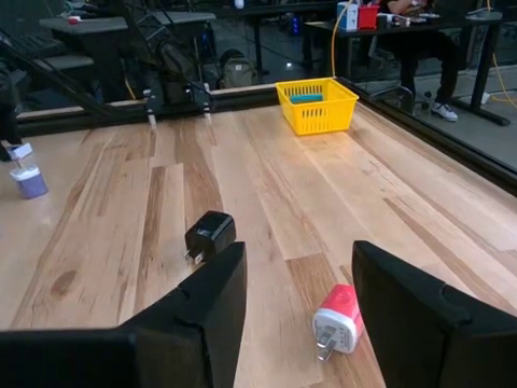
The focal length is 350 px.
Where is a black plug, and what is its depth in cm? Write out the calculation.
Location: (209, 236)
Opposite edges: (185, 254), (232, 217)
Size in pixels = sqrt((232 - 185)**2 + (254 - 217)**2) = 60 px
True size ~ 5.5 cm
Distance = focal length * true size / size in pixels = 350 * 5.5 / 60 = 32.1 cm
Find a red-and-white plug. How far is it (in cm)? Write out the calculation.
Location: (336, 322)
Opposite edges: (331, 290), (342, 352)
Size in pixels = sqrt((342 - 331)**2 + (352 - 290)**2) = 63 px
True size ~ 4.0 cm
Distance = focal length * true size / size in pixels = 350 * 4.0 / 63 = 22.2 cm
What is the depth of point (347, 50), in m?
2.999
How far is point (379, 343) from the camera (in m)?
0.086
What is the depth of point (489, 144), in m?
2.988
